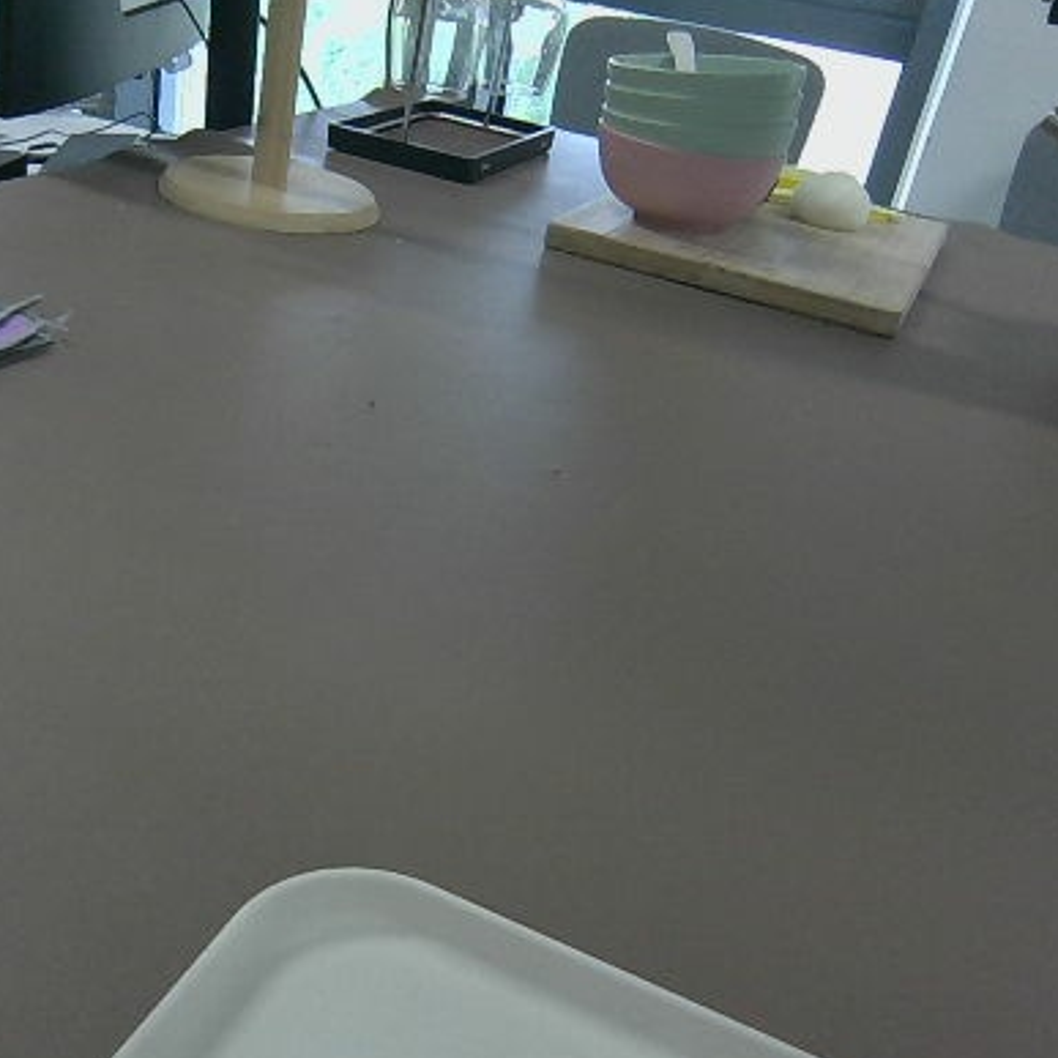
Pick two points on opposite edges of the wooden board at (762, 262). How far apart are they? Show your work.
Actual span: about 26.4 cm
Edges: (546, 242), (925, 278)
Apparent span = sqrt((925 - 546)^2 + (278 - 242)^2) = 381 px
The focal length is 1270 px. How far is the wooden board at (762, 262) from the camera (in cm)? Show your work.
Depth = focal length * actual span / apparent span = 1270 * 26.4 / 381 = 88.0 cm
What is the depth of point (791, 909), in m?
0.33
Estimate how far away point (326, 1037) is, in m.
0.27
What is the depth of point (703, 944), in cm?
31.7
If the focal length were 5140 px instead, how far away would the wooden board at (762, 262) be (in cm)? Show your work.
Depth = focal length * actual span / apparent span = 5140 * 26.4 / 381 = 356.2 cm
